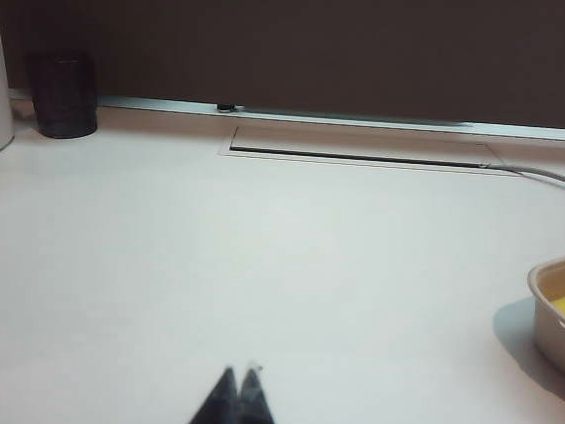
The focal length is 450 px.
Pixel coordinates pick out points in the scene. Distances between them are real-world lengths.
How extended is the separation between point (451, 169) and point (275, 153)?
227 mm

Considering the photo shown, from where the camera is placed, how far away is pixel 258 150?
1.939 ft

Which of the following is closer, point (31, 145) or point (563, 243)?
point (563, 243)

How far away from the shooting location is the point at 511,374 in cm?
29.7

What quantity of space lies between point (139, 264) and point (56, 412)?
136 mm

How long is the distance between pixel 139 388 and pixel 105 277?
0.369 ft

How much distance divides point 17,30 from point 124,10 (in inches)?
6.33

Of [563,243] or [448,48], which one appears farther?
[448,48]

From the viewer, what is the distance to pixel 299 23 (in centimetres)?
61.4

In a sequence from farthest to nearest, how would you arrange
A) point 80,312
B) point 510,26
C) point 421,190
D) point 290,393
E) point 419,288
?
point 510,26 > point 421,190 > point 419,288 > point 80,312 > point 290,393

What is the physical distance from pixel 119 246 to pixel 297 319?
0.558 feet

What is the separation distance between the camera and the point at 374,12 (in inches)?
23.64

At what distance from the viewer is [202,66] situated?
25.75 inches

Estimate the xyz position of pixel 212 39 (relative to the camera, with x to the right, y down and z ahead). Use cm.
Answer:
(-9.7, -24.3, 63.3)

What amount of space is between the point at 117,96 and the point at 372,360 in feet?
1.860

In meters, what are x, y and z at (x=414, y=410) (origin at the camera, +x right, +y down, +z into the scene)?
(0.078, 0.118, 0.269)

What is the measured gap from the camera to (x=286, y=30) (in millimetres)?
620

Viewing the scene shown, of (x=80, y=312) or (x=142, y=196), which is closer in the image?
(x=80, y=312)

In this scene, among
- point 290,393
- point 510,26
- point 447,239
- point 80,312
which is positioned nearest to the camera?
point 290,393

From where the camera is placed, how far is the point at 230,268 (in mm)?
374

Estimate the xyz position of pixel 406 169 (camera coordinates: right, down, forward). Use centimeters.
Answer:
(15.7, -5.4, 57.0)

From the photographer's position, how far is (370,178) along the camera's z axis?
540mm

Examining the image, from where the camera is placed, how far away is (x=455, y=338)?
32.2 centimetres
